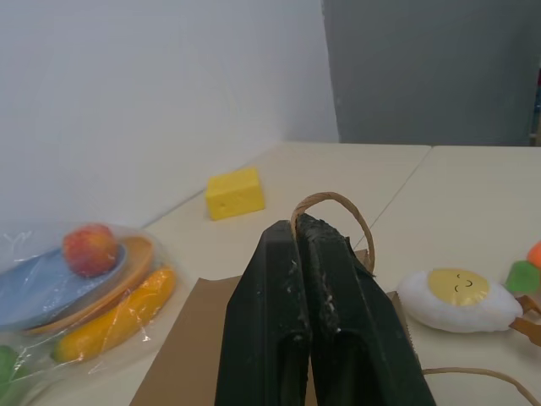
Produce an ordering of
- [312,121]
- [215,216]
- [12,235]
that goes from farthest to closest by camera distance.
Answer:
[312,121]
[215,216]
[12,235]

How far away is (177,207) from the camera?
66.2cm

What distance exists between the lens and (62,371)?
338 mm

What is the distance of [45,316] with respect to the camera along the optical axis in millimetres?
346

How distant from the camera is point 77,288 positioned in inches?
14.47

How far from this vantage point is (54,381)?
339 millimetres

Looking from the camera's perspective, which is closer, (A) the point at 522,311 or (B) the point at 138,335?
(A) the point at 522,311

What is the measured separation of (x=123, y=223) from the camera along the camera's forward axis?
0.587 meters

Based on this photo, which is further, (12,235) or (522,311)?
(12,235)

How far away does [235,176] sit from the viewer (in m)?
0.614

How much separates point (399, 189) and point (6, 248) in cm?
58.4

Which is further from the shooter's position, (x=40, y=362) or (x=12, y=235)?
(x=12, y=235)

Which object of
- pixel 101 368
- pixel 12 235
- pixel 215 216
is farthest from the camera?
pixel 215 216

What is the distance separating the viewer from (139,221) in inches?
24.01

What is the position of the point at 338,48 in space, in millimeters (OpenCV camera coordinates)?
(192, -442, 936)

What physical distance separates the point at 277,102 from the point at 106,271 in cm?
58.4

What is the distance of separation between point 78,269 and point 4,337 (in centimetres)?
10.2

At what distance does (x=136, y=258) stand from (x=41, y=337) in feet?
0.431

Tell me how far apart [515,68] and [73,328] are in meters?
1.140

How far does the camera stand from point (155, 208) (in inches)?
24.86

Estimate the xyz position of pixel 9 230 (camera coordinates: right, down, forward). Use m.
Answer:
(-0.362, 0.036, 0.455)

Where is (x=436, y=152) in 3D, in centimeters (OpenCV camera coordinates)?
(31.2, -9.8, 62.3)

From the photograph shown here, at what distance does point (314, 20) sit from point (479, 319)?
2.767ft
